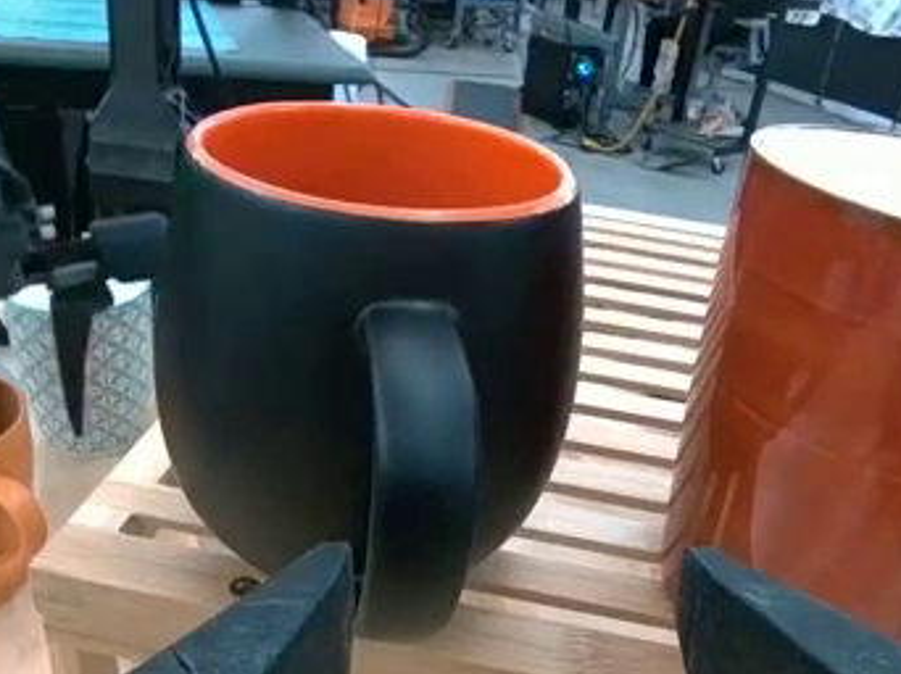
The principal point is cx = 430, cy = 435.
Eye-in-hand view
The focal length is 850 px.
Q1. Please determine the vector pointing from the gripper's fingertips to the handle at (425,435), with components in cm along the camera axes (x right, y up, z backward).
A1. (-1.3, 1.8, -3.6)

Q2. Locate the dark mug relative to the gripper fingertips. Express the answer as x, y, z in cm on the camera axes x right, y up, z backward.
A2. (-2.5, 4.7, -5.3)

